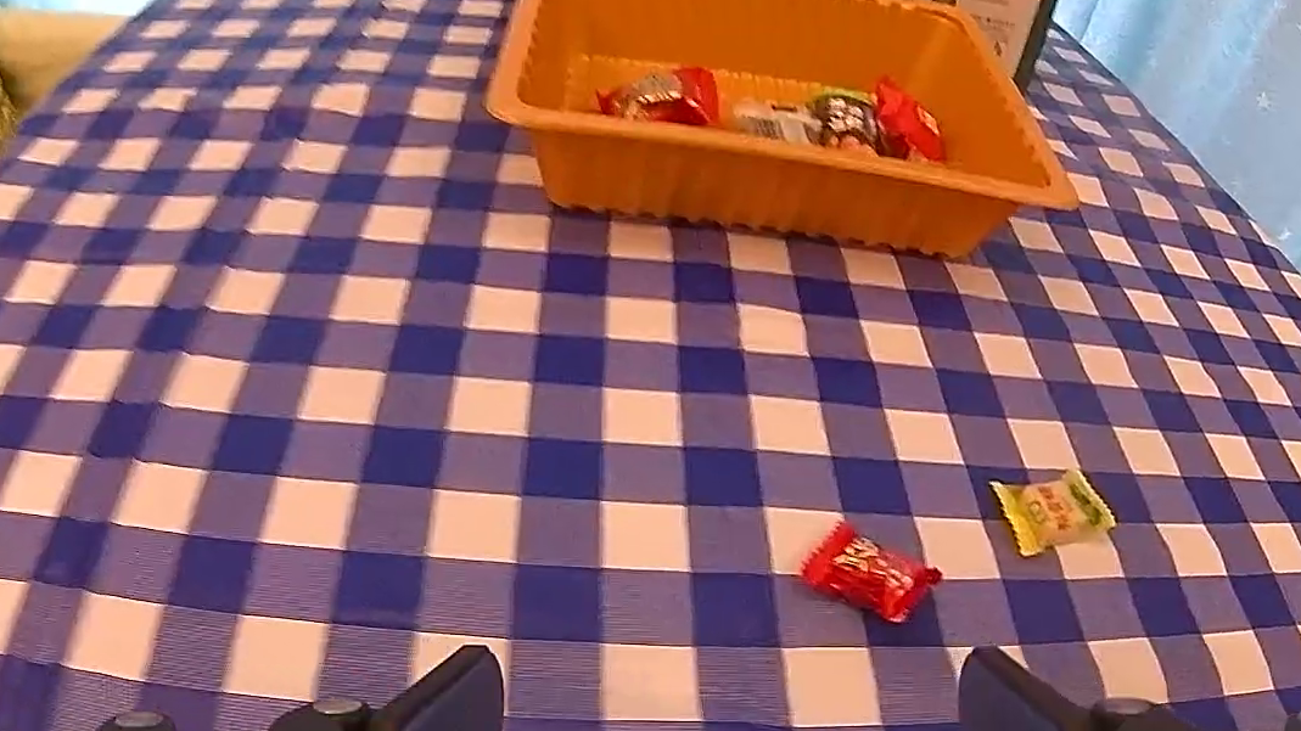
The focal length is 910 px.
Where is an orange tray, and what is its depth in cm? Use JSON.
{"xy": [598, 18], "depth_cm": 50.4}
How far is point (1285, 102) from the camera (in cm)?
84.4
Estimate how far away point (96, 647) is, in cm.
22.5
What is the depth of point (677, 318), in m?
0.378
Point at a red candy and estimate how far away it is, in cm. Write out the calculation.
Pixel: (848, 568)
Endpoints: (817, 547), (919, 601)
Size in the image = sqrt((919 - 817)^2 + (601 - 547)^2) = 115 px
True size: about 3.8 cm
Depth = focal length * true size / size in the image = 910 * 3.8 / 115 = 30.1 cm
